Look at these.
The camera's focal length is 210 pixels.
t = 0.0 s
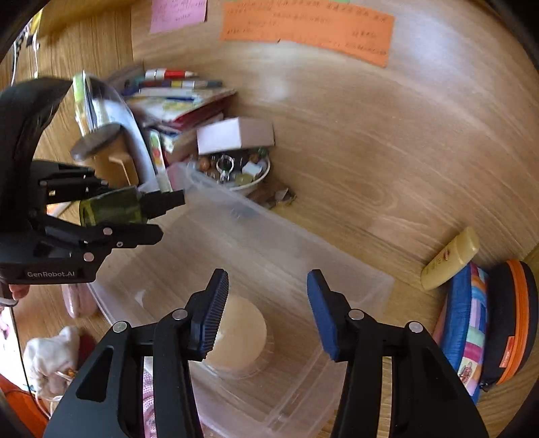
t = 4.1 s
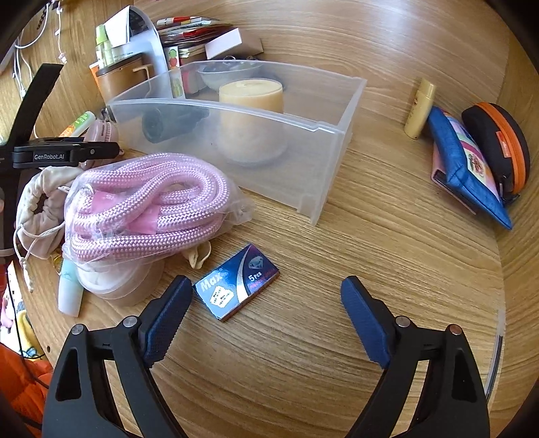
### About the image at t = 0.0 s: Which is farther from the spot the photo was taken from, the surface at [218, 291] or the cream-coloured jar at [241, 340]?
The cream-coloured jar at [241, 340]

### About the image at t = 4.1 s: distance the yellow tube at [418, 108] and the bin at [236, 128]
280 mm

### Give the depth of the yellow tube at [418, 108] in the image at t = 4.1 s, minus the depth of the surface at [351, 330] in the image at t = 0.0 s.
138 mm

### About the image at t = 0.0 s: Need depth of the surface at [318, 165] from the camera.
254 mm

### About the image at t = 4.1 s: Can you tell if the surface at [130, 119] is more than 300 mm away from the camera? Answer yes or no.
No

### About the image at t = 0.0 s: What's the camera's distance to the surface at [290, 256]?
199 mm

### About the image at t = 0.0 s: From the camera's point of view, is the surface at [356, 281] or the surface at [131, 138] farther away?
The surface at [131, 138]

